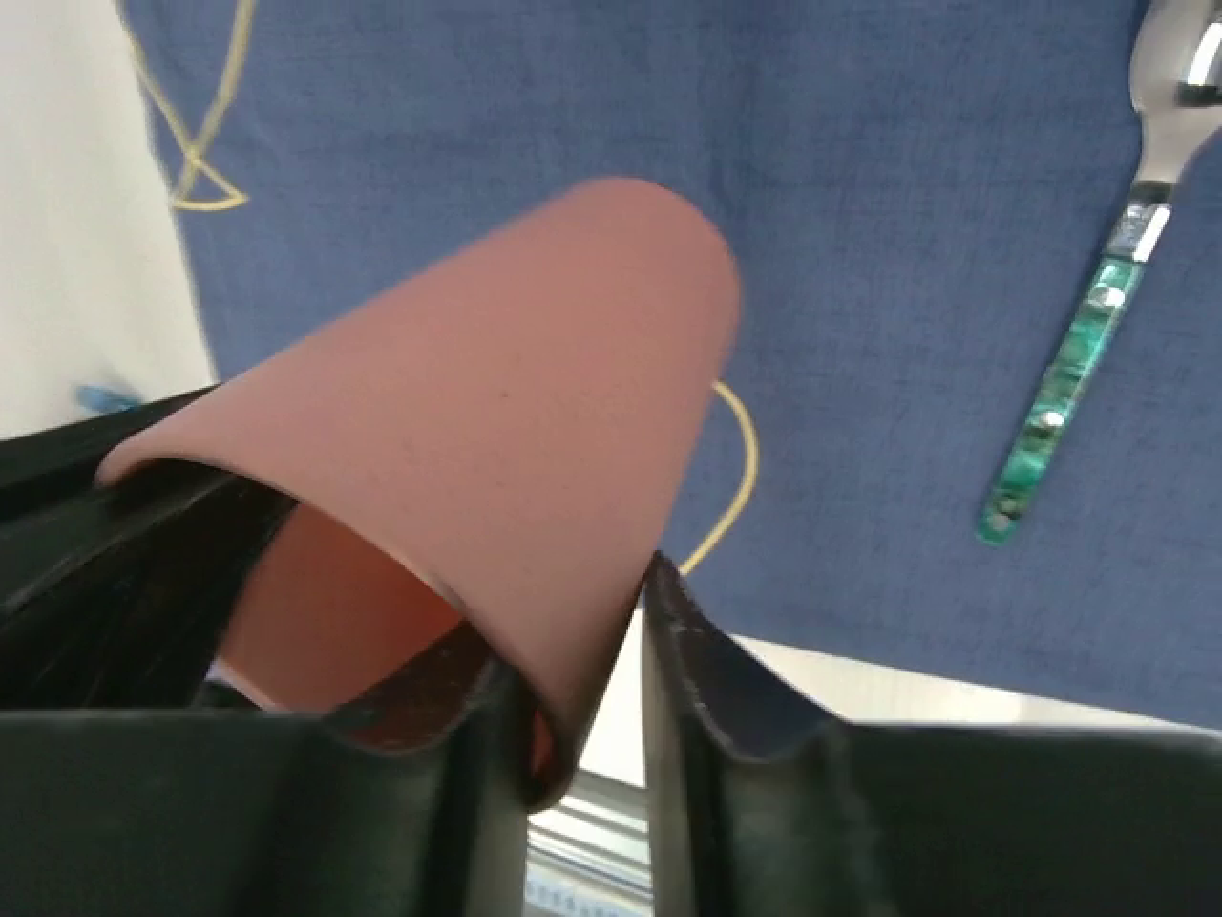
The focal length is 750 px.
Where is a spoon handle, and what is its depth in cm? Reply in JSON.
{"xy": [1148, 209], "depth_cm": 22.9}
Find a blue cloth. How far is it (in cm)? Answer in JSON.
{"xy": [909, 167], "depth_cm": 25.1}
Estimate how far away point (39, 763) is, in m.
0.033
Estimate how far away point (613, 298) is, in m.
0.147
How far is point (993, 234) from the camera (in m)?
0.251
